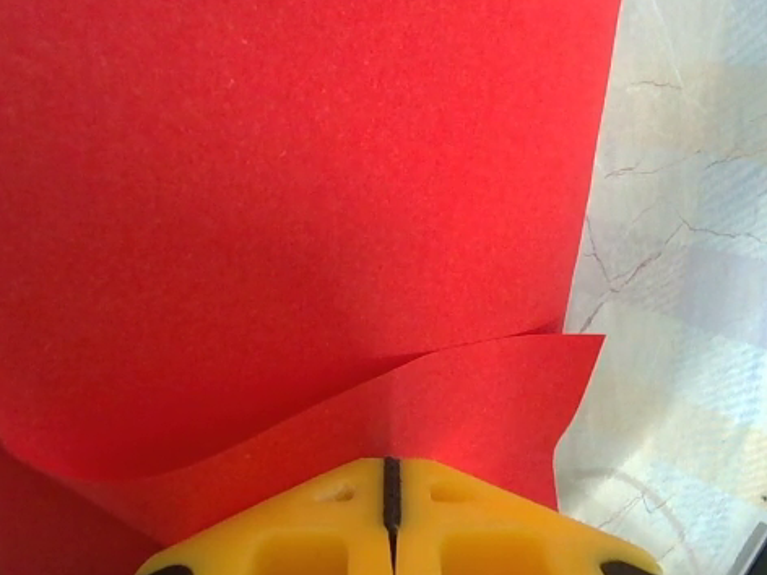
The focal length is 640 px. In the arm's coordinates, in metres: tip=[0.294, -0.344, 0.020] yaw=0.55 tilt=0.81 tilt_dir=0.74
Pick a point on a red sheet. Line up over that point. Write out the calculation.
Red sheet: at (272, 109)
Spot straight below the gripper: (378, 486)
Gap right in the image ≈ -0.016 m
Gap up in the image ≈ 0.057 m
Image right, in the arm's axes = (cos(yaw), sin(yaw)) = (cos(0.55), sin(0.55)) = (0.853, 0.523)
Image up, in the arm's axes = (-sin(yaw), cos(yaw)) = (-0.523, 0.853)
Move = gap right × image right + gap up × image up = -0.016 × (0.853, 0.523) + 0.057 × (-0.523, 0.853) = (-0.043, 0.040) m
Target = tip + move = (0.294, -0.344) + (-0.043, 0.040) = (0.251, -0.304) m
Distance to move = √((-0.043)² + 0.040²) = 0.059 m
Lined up before moving (within 0.02 m)? 0.059 ≥ 0.02, so no
